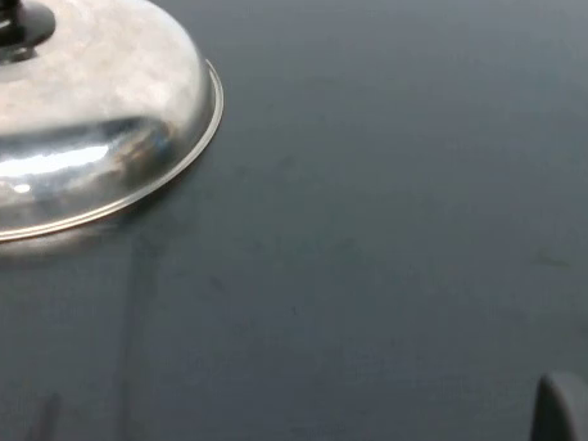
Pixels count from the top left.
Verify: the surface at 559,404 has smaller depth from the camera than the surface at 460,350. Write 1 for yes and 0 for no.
1
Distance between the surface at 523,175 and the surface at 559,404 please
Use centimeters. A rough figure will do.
29 cm
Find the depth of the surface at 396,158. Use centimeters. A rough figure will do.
39 cm
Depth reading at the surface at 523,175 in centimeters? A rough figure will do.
38 cm
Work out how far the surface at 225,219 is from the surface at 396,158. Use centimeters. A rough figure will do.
10 cm
